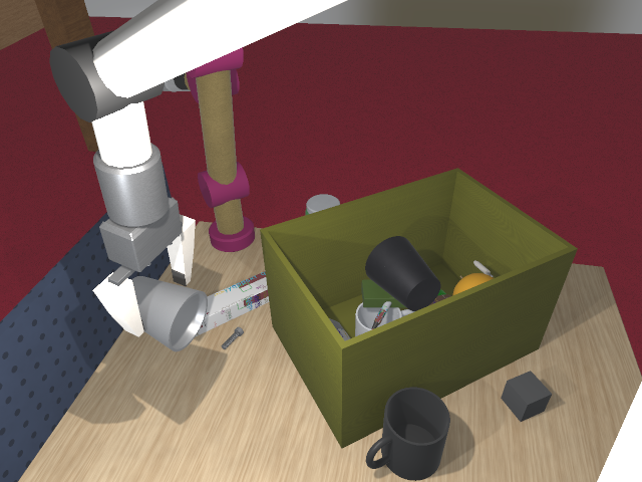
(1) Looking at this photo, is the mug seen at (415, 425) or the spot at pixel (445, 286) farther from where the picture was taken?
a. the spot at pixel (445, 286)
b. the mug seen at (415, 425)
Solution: a
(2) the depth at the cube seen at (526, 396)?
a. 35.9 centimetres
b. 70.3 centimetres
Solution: b
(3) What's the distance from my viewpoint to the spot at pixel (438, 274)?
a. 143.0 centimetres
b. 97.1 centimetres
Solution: b
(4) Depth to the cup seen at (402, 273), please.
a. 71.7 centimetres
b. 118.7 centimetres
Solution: a
